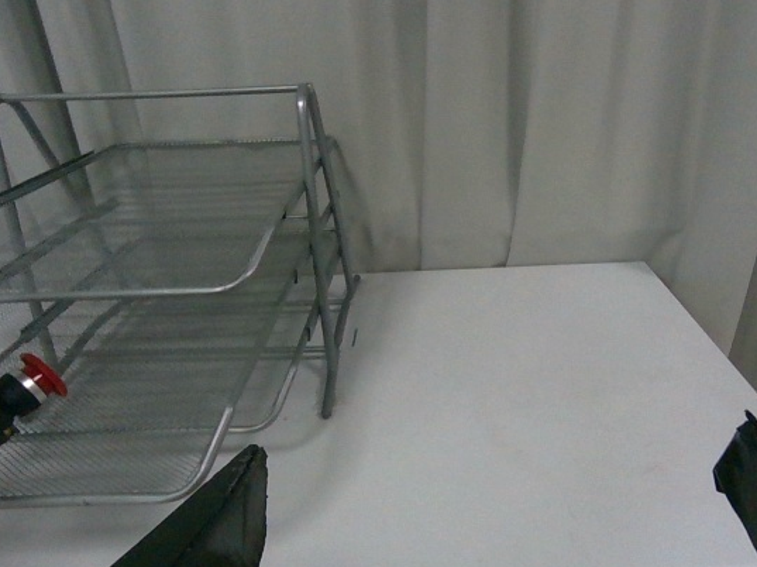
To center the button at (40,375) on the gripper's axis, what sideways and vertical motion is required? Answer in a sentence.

In the gripper's frame, pointing the fingers straight at the button at (40,375) calls for a shift of 10.7 inches to the left and 6.0 inches down.

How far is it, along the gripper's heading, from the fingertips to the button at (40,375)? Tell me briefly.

Close to 9.1 inches.

